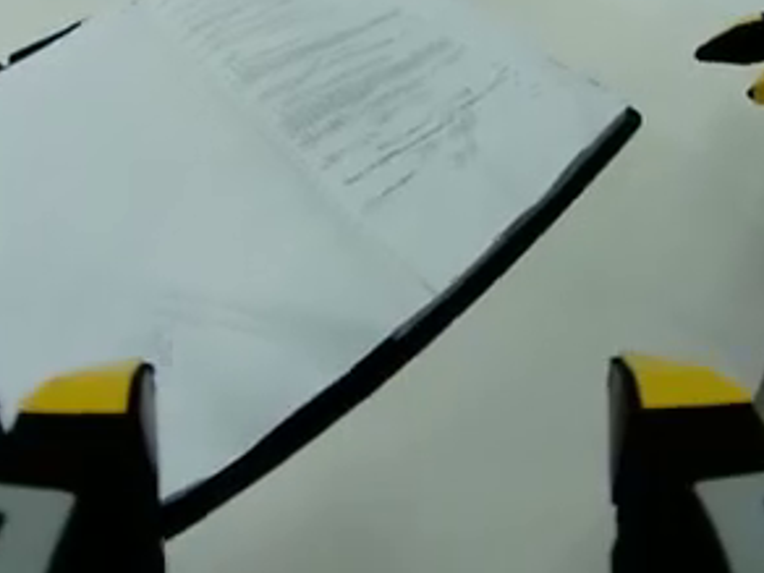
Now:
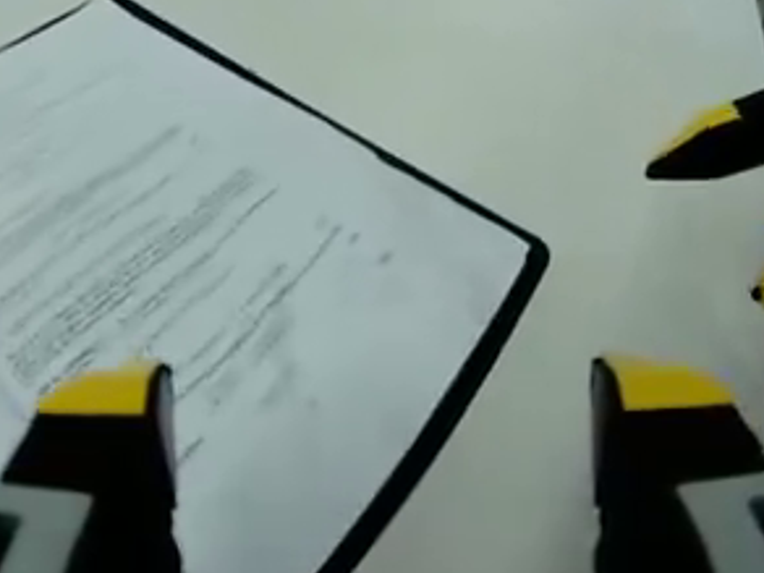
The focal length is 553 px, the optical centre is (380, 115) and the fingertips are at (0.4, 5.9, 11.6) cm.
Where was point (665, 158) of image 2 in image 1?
[709, 44]
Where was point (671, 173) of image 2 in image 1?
[714, 56]
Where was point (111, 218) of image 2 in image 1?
[353, 54]
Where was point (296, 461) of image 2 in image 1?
[476, 191]
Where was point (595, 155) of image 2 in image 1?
[679, 72]
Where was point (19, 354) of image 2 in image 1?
[288, 120]
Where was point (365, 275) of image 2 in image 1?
[523, 100]
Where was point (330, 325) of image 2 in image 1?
[500, 123]
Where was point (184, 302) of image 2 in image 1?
[403, 101]
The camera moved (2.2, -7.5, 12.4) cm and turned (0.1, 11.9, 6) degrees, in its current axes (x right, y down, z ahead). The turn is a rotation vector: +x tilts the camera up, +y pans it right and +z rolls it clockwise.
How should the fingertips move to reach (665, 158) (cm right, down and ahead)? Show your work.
In image 1: (709, 44)
Lens distortion: too large to triangulate
Depth ≈ 20.8 cm
Right of the camera ≈ 11.9 cm
Down from the camera ≈ 1.8 cm
From the fingertips = (right, down, depth) − fingertips = (11.9, 1.8, 20.8) − (0.4, 5.9, 11.6) = (11.5, -4.1, 9.2) cm
Between the fingers? no
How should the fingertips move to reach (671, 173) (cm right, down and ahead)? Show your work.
In image 1: (714, 56)
Lens distortion: too large to triangulate
Depth ≈ 20.8 cm
Right of the camera ≈ 12.2 cm
Down from the camera ≈ 2.4 cm
From the fingertips = (right, down, depth) − fingertips = (12.2, 2.4, 20.8) − (0.4, 5.9, 11.6) = (11.8, -3.5, 9.2) cm
Between the fingers? no
